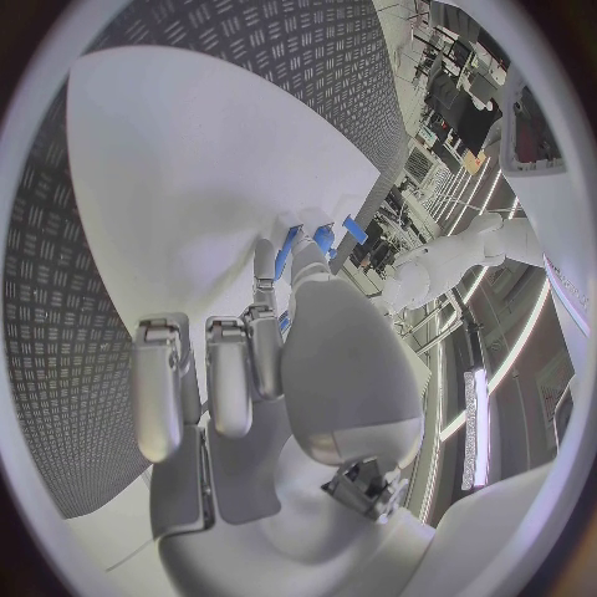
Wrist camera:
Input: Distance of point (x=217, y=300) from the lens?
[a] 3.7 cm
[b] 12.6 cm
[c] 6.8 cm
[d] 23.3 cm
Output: [b]
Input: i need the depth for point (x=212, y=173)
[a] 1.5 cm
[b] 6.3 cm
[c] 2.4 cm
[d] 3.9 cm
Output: [b]
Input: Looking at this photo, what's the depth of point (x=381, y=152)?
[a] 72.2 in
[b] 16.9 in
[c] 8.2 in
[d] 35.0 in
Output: [c]
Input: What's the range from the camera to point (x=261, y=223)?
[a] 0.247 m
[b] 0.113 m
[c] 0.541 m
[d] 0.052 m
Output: [b]
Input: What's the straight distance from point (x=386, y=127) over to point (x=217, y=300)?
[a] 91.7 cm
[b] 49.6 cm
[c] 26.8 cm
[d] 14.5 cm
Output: [c]
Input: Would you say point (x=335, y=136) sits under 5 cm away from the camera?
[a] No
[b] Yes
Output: [a]
